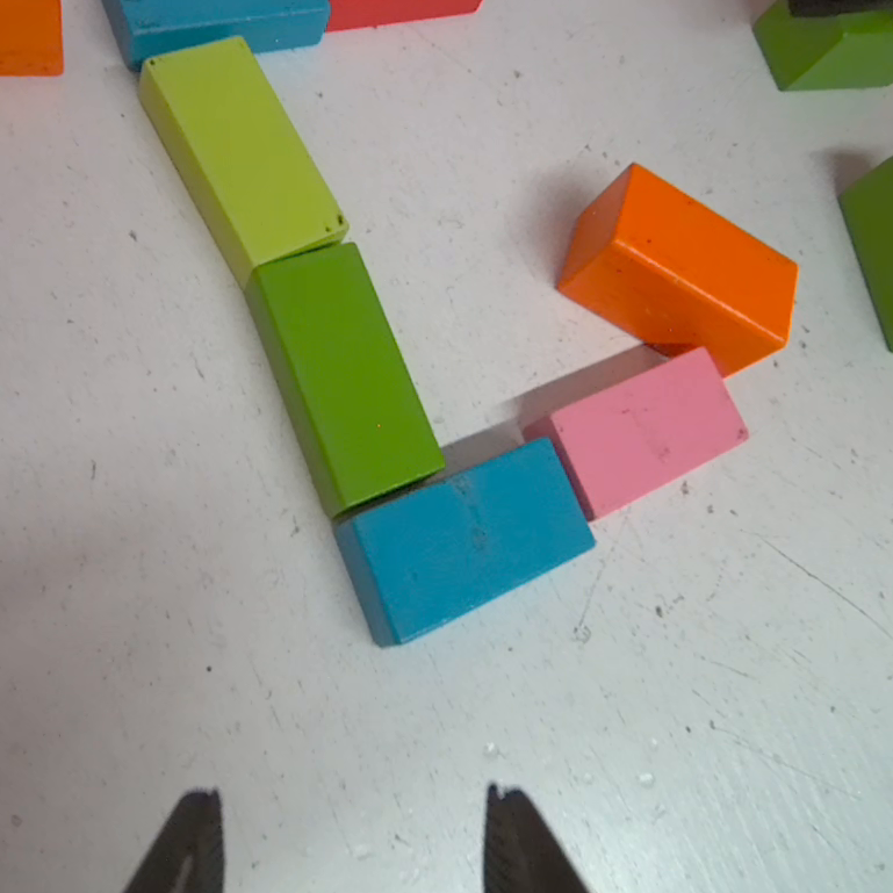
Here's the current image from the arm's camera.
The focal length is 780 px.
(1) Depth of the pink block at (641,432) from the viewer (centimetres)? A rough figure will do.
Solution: Roughly 21 centimetres
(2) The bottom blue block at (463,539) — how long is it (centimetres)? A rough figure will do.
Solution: Roughly 6 centimetres
